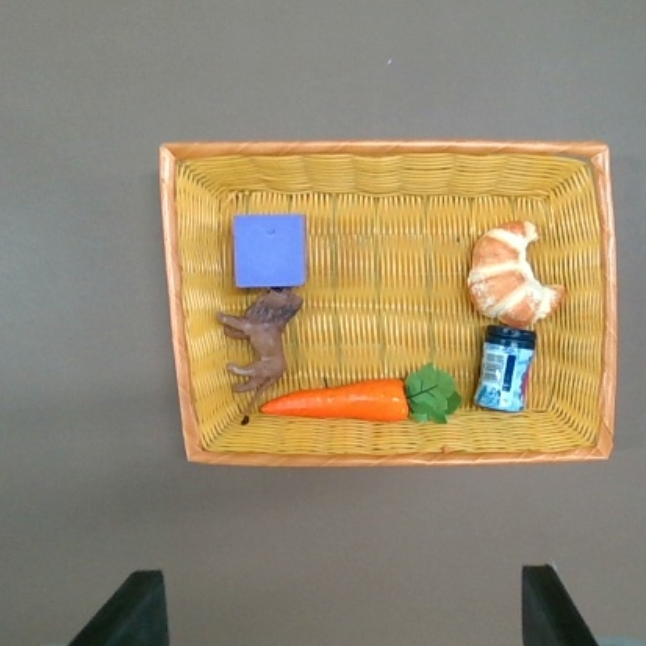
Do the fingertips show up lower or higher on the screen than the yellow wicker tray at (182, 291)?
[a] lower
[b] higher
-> a
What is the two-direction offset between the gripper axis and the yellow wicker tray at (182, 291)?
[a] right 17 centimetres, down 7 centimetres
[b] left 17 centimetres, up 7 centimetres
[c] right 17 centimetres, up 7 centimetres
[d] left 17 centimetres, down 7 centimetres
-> b
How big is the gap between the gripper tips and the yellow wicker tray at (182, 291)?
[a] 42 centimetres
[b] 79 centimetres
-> a
